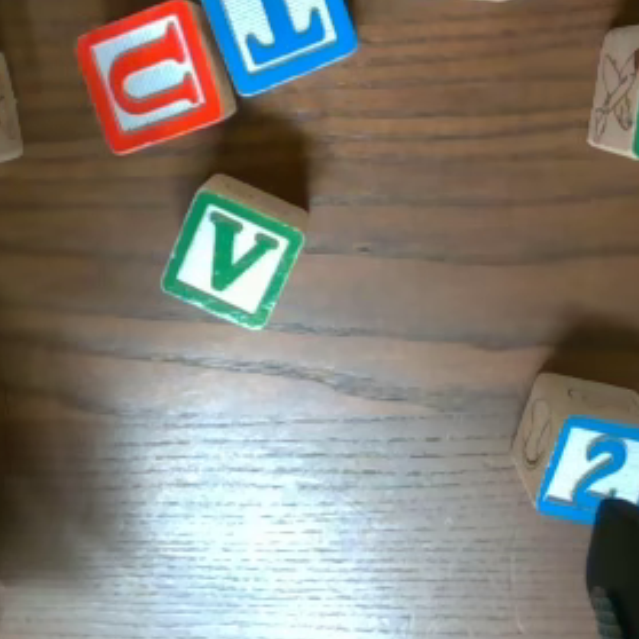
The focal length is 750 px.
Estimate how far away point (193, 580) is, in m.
0.259
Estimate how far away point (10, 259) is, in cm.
23.3
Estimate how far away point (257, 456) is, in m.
0.241
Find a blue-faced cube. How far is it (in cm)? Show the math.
Pixel: (594, 450)
Edge pixels: (577, 520), (610, 386)
Span in pixels = √((610 - 577)² + (520 - 386)²) = 138 px
Actual span ≈ 3.9 cm
Depth = focal length × actual span / span in pixels = 750 × 3.9 / 138 = 21.2 cm
